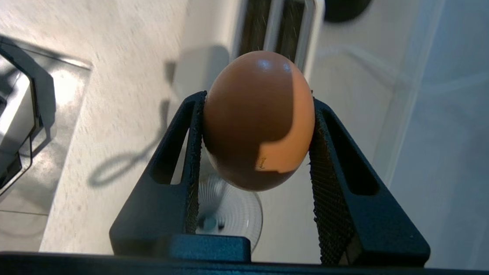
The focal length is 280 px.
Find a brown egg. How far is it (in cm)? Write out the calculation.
Pixel: (259, 106)
Endpoints: (203, 120), (314, 120)
Size in the image = 314 - 203 = 111 px
Physical size ≈ 4.2 cm
Depth = focal length × physical size / size in the image = 280 × 4.2 / 111 = 10.6 cm
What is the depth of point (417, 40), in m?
0.616
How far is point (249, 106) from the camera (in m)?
0.098
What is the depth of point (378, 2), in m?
0.575
